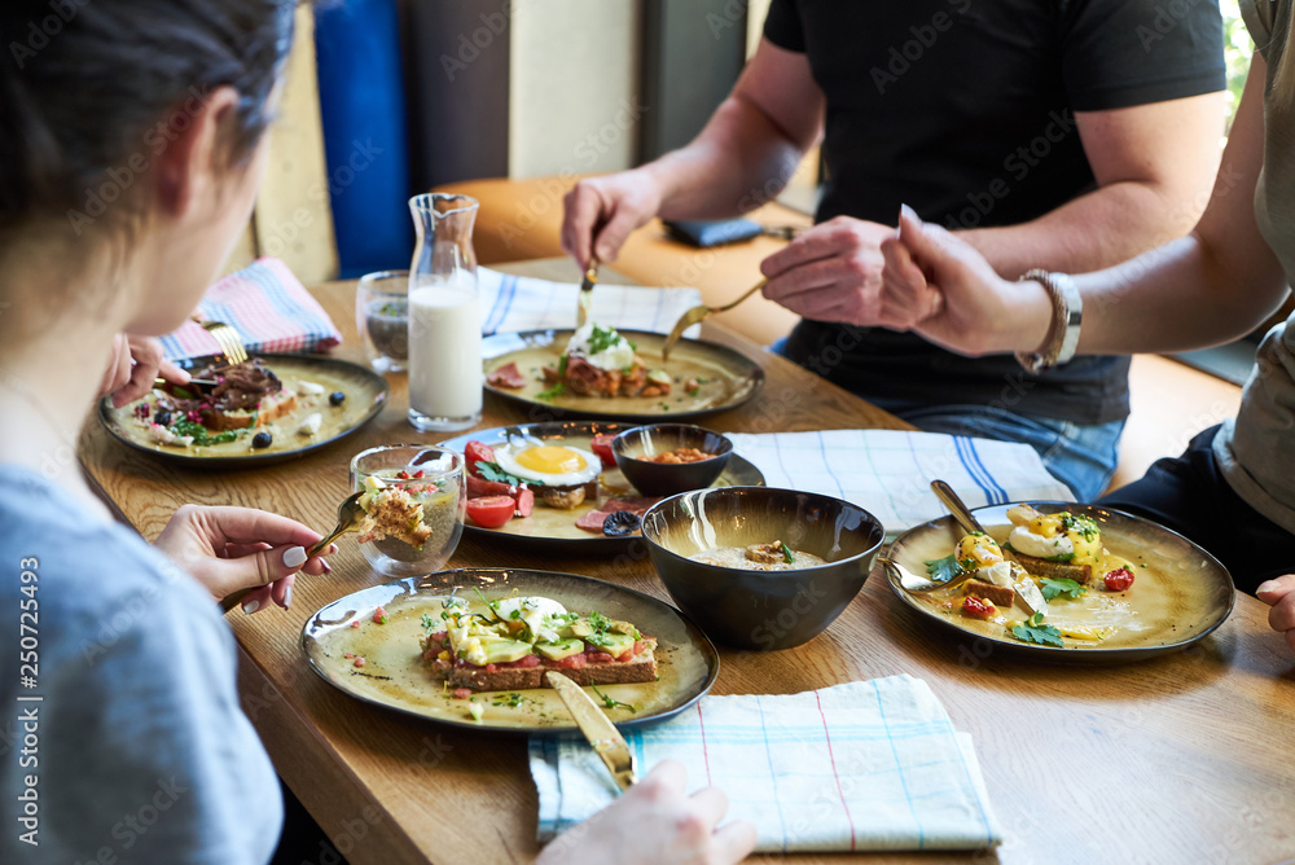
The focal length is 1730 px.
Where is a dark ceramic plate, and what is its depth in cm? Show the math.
Position in the image: (539, 705)
Opposite edges: (302, 639), (718, 662)
Apparent size = √((718 - 302)² + (662 - 639)²) = 417 px
Physical size ≈ 27.1 cm
Distance from the camera = focal length × physical size / apparent size = 1730 × 27.1 / 417 = 112.4 cm
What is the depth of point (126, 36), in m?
0.86
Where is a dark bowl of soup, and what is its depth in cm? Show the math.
Position in the image: (762, 560)
Opposite edges: (648, 552), (870, 567)
Apparent size = √((870 - 648)² + (567 - 552)²) = 223 px
Physical size ≈ 15.4 cm
Distance from the camera = focal length × physical size / apparent size = 1730 × 15.4 / 223 = 119.5 cm
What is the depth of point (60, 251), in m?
0.89
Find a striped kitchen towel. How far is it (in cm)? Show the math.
Position in the image: (802, 768)
Opposite edges: (530, 760), (980, 776)
Apparent size = √((980 - 530)² + (776 - 760)²) = 450 px
Physical size ≈ 26.9 cm
Distance from the camera = focal length × physical size / apparent size = 1730 × 26.9 / 450 = 103.4 cm
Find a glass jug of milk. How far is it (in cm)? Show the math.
Position in the image: (444, 315)
Opposite edges: (442, 193), (447, 429)
Apparent size = √((447 - 442)² + (429 - 193)²) = 236 px
Physical size ≈ 20.7 cm
Distance from the camera = focal length × physical size / apparent size = 1730 × 20.7 / 236 = 151.7 cm
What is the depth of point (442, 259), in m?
1.52
